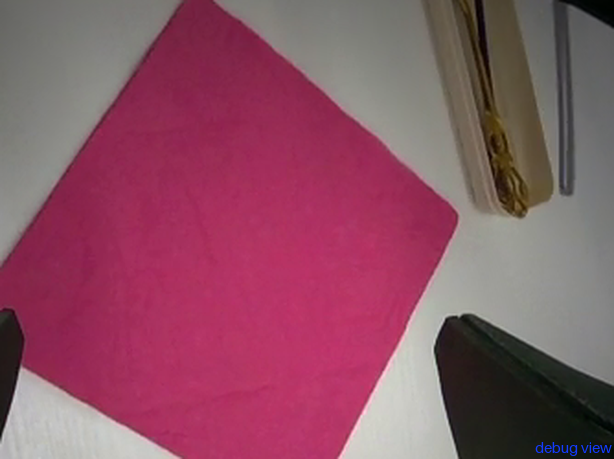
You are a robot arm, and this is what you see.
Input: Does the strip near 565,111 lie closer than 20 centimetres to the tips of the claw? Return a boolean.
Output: False
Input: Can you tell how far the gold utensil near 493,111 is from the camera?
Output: 42.4 centimetres
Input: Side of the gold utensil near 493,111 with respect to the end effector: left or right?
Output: Right
